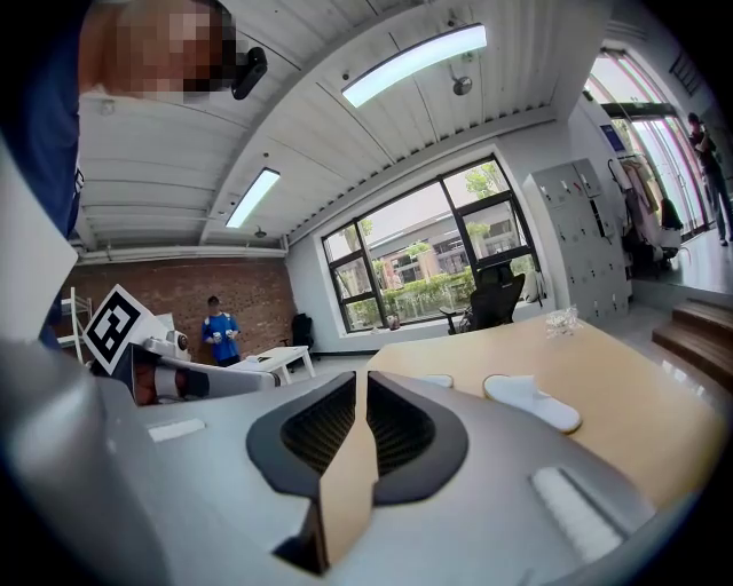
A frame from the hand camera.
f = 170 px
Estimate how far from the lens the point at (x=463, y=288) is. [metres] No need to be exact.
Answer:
2.5 meters
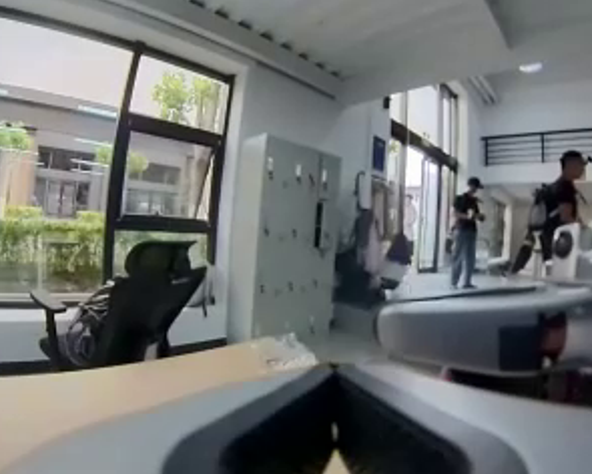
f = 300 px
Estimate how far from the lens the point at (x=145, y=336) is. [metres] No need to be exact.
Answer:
1.3 meters
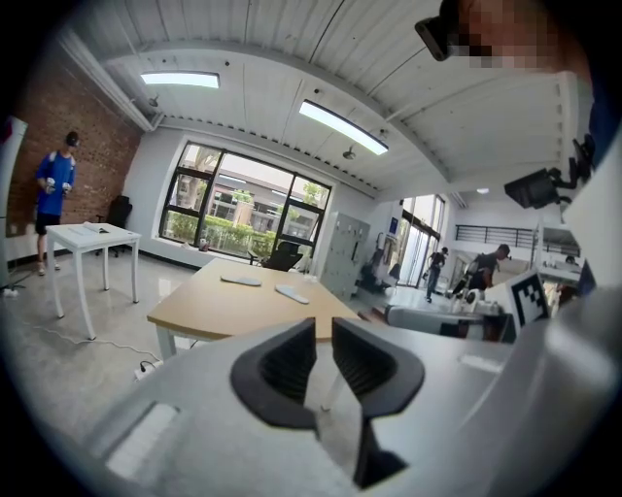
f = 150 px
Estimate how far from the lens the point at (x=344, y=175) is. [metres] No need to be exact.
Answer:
3.1 meters
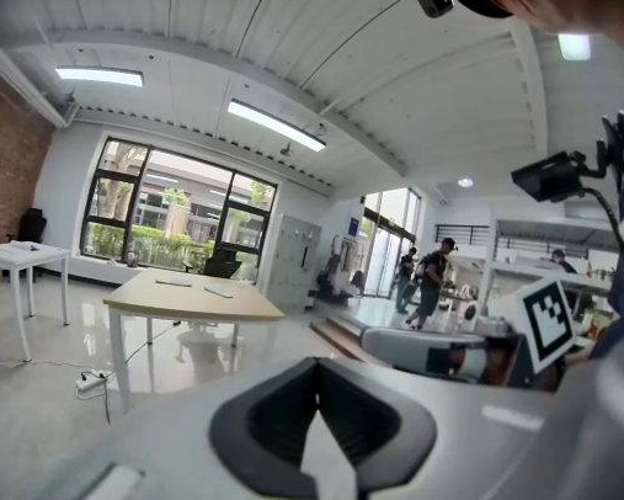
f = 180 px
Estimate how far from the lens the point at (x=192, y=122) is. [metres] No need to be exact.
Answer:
2.3 meters
